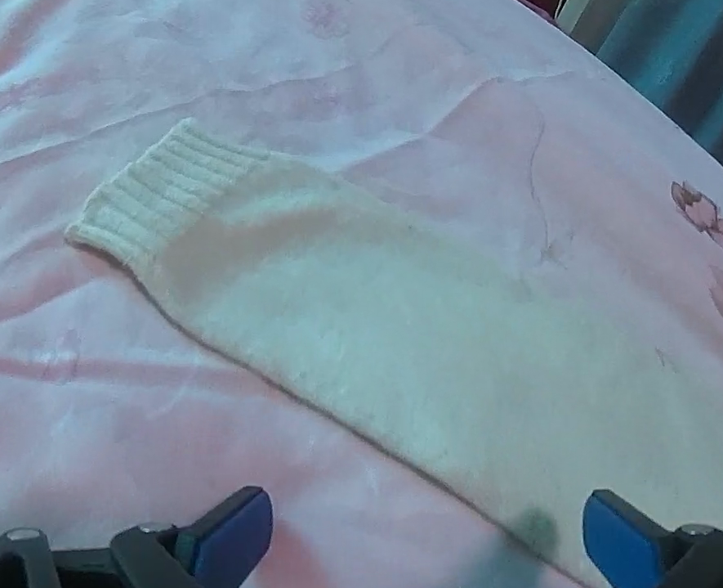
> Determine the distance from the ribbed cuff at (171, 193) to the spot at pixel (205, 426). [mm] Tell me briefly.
Roughly 87 millimeters.
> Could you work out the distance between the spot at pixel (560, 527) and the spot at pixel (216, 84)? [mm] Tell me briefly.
~221 millimeters
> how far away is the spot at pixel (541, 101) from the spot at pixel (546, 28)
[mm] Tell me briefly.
Close to 189 millimeters.
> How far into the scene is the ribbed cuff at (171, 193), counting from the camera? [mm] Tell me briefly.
About 200 millimeters from the camera.
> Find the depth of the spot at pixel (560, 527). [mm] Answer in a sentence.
I'd estimate 161 millimeters.
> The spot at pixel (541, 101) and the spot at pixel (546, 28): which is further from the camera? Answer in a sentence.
I'd go with the spot at pixel (546, 28).
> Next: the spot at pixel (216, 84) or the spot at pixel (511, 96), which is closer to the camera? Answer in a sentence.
That would be the spot at pixel (216, 84).
